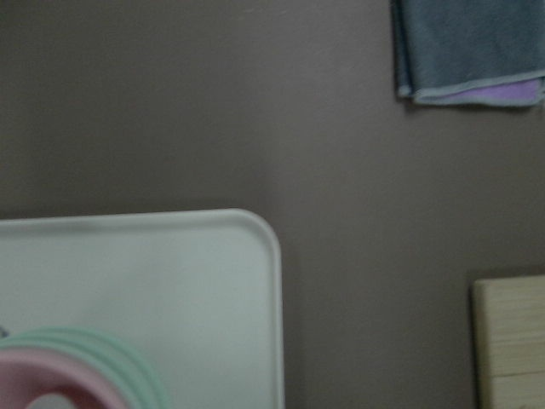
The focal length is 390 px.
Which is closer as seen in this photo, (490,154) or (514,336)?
(514,336)

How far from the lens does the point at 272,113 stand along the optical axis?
0.30 meters

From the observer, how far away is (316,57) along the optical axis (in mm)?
308

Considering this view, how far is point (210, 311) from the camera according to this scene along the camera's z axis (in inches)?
11.02

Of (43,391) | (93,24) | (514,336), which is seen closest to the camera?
(43,391)

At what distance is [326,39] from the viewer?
31.1 cm

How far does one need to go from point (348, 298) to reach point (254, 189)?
0.11 meters

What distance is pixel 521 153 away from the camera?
31.2cm

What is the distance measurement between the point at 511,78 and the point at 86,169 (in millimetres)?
332

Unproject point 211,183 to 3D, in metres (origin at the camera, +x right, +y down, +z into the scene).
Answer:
(-0.046, -0.015, 0.292)

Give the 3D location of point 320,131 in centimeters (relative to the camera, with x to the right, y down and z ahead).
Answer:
(3.6, -5.5, 30.2)

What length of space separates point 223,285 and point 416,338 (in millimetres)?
148

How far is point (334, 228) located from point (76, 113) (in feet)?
0.69

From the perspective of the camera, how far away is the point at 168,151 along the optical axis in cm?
29.3

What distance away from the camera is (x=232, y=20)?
30.8 centimetres

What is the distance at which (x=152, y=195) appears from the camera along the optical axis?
0.946 feet

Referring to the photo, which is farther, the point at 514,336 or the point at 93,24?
the point at 93,24

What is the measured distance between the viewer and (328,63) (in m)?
0.31

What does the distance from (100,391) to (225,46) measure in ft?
0.81

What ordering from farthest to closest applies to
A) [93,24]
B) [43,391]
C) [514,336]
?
[93,24] > [514,336] > [43,391]

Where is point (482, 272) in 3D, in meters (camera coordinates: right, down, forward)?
(0.159, 0.052, 0.299)

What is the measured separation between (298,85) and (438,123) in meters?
0.11

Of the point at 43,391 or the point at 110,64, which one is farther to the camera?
the point at 110,64
